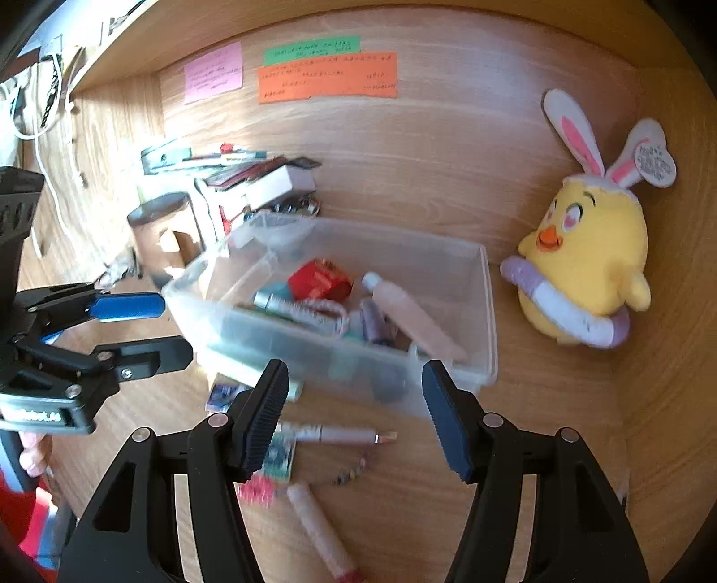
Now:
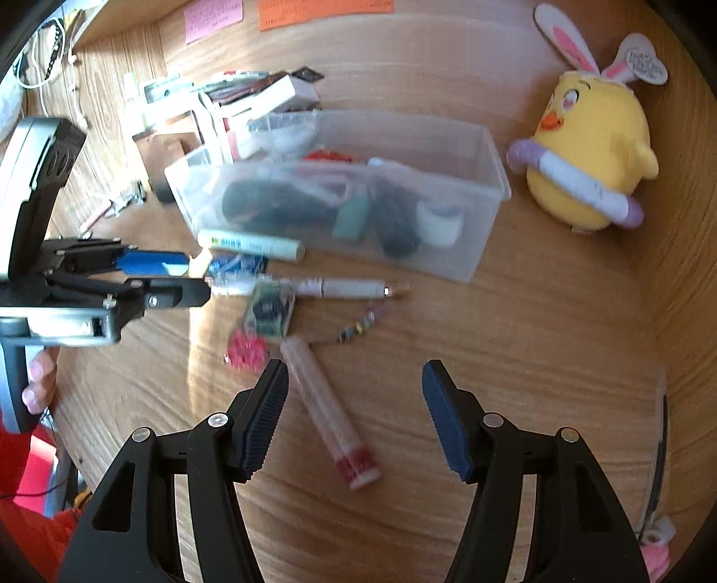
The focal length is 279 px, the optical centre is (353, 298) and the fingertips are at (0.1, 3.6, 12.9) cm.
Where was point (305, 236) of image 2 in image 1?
[302, 374]
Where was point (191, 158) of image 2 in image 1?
[189, 273]
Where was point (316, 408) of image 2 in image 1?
[319, 542]
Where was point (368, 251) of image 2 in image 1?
[361, 396]
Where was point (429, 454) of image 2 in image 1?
[407, 568]
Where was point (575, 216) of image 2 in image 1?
[561, 338]
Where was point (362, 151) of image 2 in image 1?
[357, 264]
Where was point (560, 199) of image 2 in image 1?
[549, 325]
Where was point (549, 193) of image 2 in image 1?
[539, 318]
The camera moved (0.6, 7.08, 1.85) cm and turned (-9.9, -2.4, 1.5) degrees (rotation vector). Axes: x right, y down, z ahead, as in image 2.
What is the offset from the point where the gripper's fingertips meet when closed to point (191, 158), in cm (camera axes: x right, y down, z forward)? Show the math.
In image 1: (189, 273)
Lens distortion: too large to triangulate
Depth by eye ≈ 19.8 cm
Right of the camera ≈ -14.7 cm
Down from the camera ≈ -12.7 cm
From the fingertips = (right, down, depth) − fingertips = (-14.7, -12.7, 19.8) − (0.1, 3.6, 12.9) = (-14.8, -16.3, 6.9) cm
Would closing now pinch that exact spot? no
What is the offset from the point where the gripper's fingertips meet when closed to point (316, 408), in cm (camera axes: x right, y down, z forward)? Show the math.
In image 1: (319, 542)
Lens distortion: too large to triangulate
Depth by eye ≈ 12.0 cm
Right of the camera ≈ -1.7 cm
Down from the camera ≈ 5.1 cm
From the fingertips = (right, down, depth) − fingertips = (-1.7, 5.1, 12.0) − (0.1, 3.6, 12.9) = (-1.8, 1.5, -0.9) cm
Would closing now pinch that exact spot? maybe
